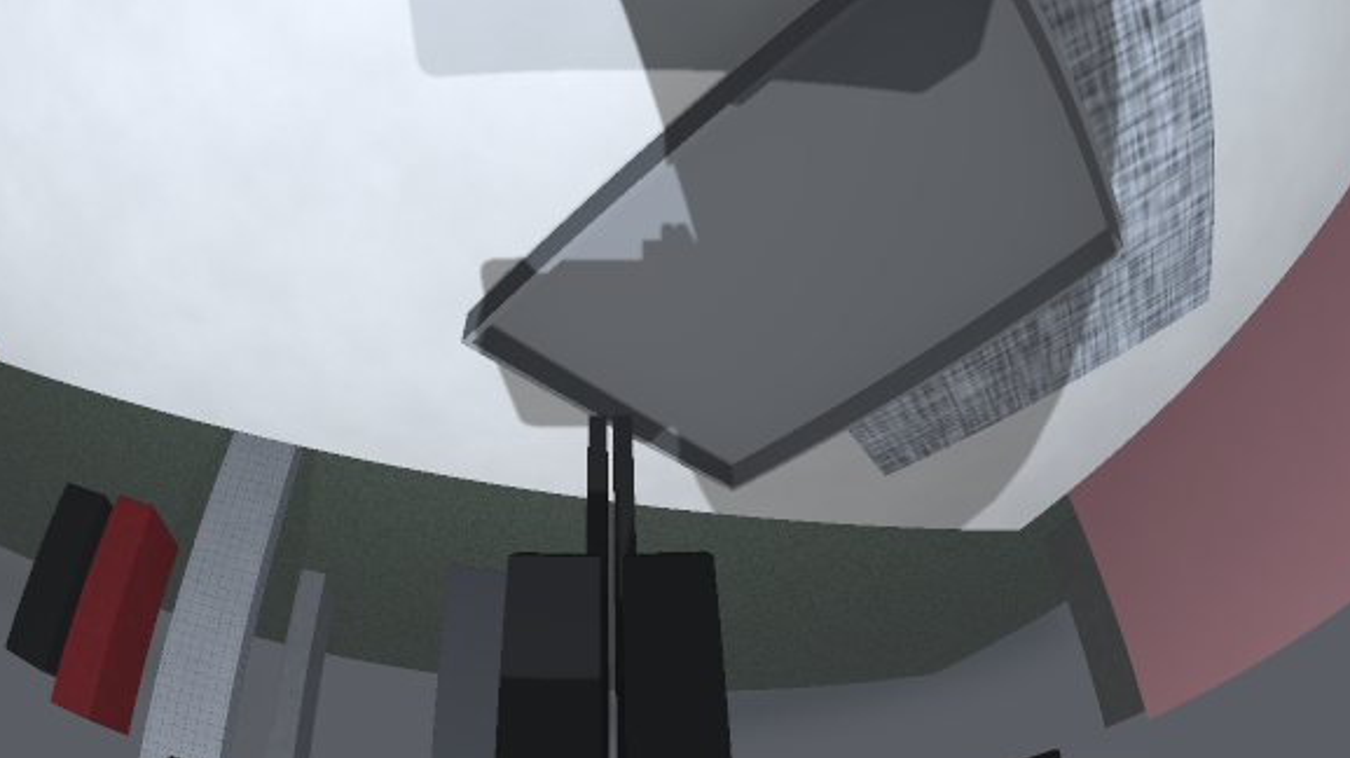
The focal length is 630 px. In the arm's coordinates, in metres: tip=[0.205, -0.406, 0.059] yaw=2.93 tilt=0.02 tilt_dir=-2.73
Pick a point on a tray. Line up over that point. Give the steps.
Tray: at (824, 218)
Where the gripper would land: (605, 118)
Offset right in the picture ≈ 0.087 m
Offset up in the picture ≈ -0.041 m
Picture right, in the arm's axes = (cos(yaw), sin(yaw)) = (cos(2.93), sin(2.93)) = (-0.978, 0.210)
Picture up, in the arm's axes = (-sin(yaw), cos(yaw)) = (-0.210, -0.978)
Move = offset right * picture right + offset up * picture up = 0.087 * (-0.978, 0.210) + (-0.041) * (-0.210, -0.978) = (-0.076, 0.058) m
Target = tip + move = (0.205, -0.406) + (-0.076, 0.058) = (0.129, -0.348) m
Distance to move = sqrt((-0.076)^2 + 0.058^2) = 0.096 m
Lined up before the move (within 0.02 m)? 0.096 >= 0.02, so no
